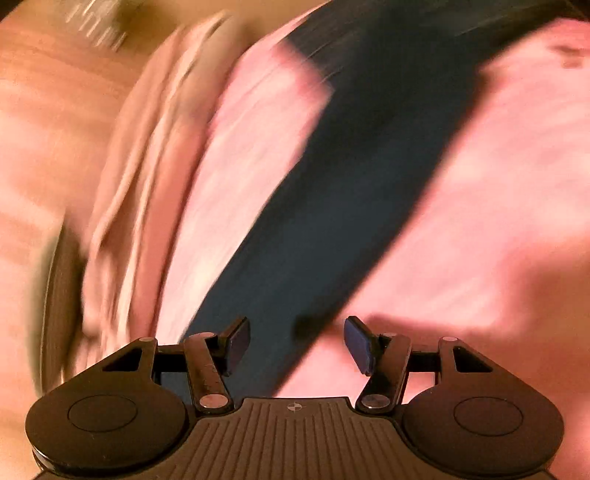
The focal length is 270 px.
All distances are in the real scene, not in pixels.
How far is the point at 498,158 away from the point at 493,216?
0.110 feet

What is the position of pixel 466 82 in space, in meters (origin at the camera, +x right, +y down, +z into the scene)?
(0.105, -0.108, 0.120)

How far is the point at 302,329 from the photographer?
0.609 ft

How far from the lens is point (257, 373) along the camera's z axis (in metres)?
0.207

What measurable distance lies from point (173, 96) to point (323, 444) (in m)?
0.580

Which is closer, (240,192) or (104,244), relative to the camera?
(240,192)

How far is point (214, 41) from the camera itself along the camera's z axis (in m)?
0.471

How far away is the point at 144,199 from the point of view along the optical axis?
422 mm

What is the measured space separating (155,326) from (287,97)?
1.322 ft

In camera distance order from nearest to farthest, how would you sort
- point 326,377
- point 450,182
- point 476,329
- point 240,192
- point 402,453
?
1. point 402,453
2. point 476,329
3. point 450,182
4. point 326,377
5. point 240,192

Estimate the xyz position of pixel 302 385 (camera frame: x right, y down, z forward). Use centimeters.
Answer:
(0.5, 8.7, 17.6)

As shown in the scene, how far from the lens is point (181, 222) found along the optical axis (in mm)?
430

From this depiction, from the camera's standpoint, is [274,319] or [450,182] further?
[274,319]

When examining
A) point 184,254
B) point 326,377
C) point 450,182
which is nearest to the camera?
point 450,182

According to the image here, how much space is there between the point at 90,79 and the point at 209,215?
1415 millimetres

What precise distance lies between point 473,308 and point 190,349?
12.4cm

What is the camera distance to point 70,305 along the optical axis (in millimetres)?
415

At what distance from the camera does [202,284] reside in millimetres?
318

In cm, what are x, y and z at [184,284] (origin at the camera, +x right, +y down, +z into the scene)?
(-15.3, 3.6, 35.8)

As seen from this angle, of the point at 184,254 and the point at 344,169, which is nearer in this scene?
the point at 344,169

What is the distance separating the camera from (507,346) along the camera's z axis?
94 mm

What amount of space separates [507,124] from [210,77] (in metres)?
0.567

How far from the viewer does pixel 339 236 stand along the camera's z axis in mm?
177
